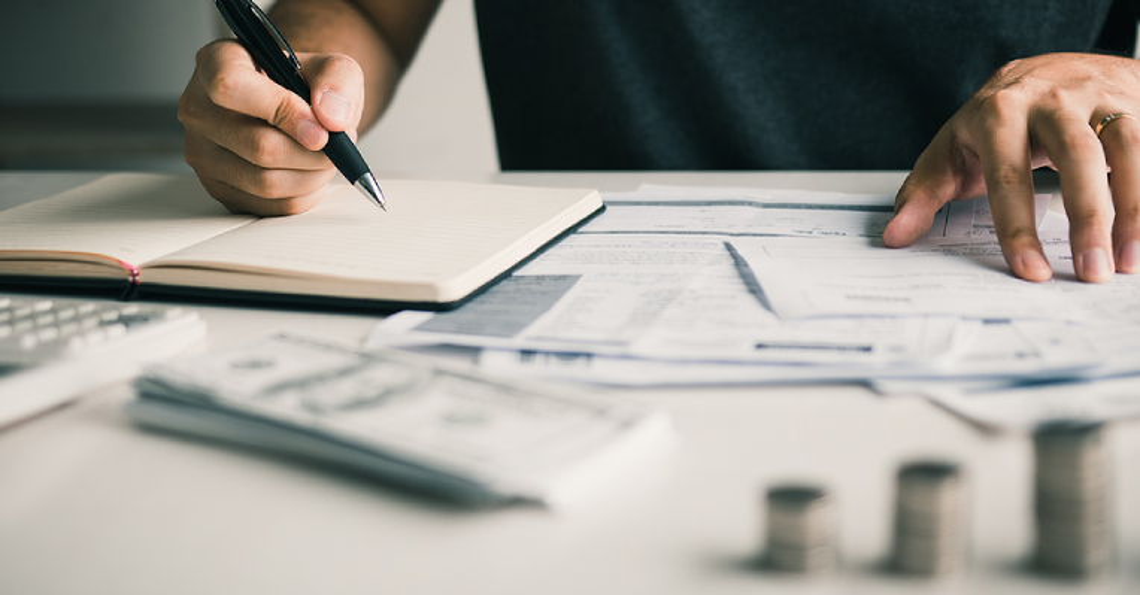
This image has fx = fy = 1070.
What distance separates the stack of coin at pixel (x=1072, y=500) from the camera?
It's about 26.5 centimetres away.

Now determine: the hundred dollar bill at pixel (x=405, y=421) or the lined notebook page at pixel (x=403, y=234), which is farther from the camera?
It's the lined notebook page.

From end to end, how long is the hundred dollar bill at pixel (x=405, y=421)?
I'd say 16.0 centimetres.

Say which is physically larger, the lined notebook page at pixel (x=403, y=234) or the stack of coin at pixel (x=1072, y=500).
Probably the lined notebook page.

